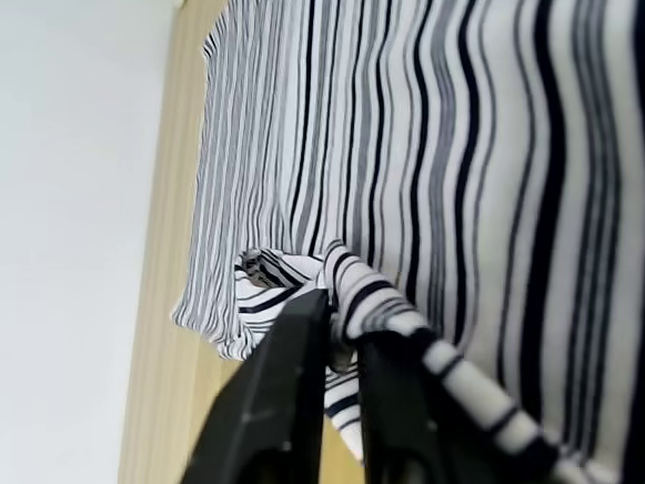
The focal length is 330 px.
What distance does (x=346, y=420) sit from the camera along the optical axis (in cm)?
9.2

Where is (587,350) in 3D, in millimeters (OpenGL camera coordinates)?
(56, -23, -68)

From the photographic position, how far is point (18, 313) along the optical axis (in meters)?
0.581

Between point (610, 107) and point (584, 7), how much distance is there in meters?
0.029

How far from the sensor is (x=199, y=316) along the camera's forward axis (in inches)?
12.35

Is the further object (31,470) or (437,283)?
(31,470)

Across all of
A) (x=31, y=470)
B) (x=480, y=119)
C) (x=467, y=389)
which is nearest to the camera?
(x=467, y=389)

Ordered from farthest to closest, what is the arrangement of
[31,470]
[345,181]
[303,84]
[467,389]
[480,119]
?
[31,470] > [303,84] > [345,181] > [480,119] > [467,389]

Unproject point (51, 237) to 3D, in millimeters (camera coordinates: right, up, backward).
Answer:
(-476, 8, -612)

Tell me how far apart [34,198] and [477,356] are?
753 mm

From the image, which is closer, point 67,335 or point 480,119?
point 480,119

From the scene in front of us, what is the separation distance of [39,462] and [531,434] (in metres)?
0.827

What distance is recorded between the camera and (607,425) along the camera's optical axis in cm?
6.4

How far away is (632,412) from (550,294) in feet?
0.086

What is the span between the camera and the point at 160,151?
2.019 ft

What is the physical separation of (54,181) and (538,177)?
2.486 ft

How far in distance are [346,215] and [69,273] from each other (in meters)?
0.683

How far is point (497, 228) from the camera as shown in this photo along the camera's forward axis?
0.085m

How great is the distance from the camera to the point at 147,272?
62.1cm

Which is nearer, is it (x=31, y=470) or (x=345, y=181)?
(x=345, y=181)

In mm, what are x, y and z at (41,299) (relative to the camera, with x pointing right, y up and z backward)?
(-488, -100, -600)

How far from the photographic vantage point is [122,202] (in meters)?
0.679

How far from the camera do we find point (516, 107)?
92 mm
